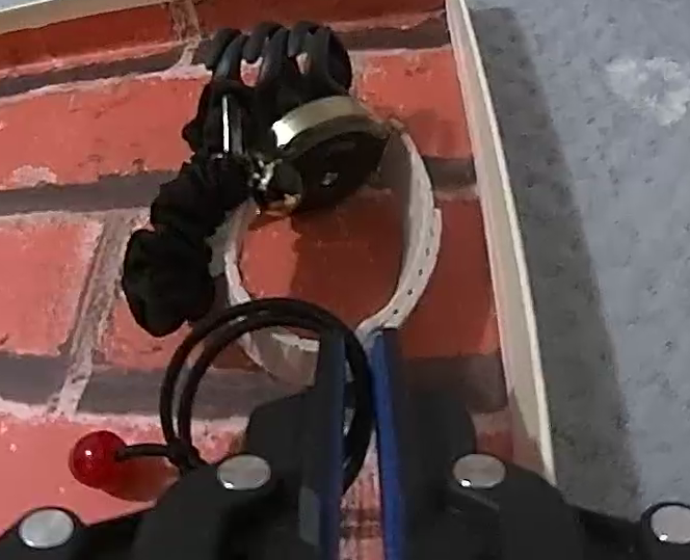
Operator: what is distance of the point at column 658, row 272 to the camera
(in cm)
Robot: Somewhere near 16.6 centimetres.
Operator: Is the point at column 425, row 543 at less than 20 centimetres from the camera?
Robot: yes
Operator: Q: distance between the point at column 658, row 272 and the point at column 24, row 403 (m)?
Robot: I get 0.186 metres.
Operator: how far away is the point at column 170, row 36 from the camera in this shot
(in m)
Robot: About 0.272 metres from the camera.
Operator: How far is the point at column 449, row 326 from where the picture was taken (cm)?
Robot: 16.9 centimetres or so.
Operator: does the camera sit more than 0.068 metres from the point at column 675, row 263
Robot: yes
